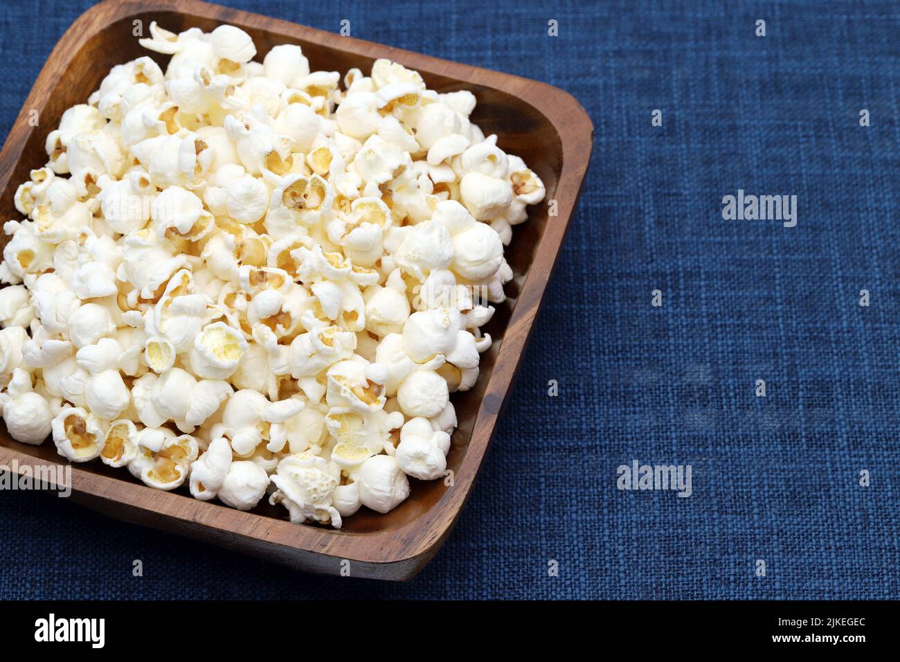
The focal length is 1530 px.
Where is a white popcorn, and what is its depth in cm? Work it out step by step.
Pixel: (306, 489)
Edge pixels: (284, 458), (336, 528)
Size in the image = √((336 - 284)² + (528 - 458)²) = 87 px
Physical size ≈ 3.0 cm
Depth = focal length × physical size / size in the image = 1530 × 3.0 / 87 = 52.8 cm
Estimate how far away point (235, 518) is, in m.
0.523
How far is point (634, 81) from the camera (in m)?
0.677
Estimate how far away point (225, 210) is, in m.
0.547
